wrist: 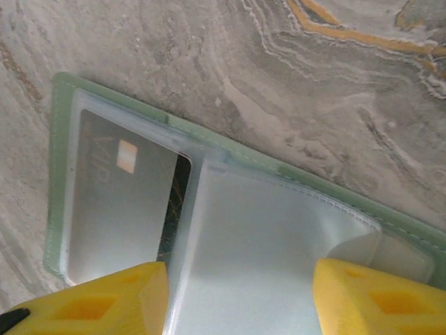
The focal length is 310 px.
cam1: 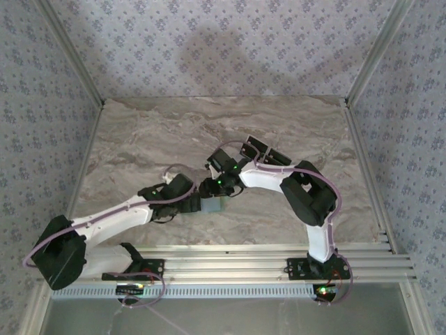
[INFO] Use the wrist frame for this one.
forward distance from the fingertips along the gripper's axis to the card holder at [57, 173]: 0.067 m
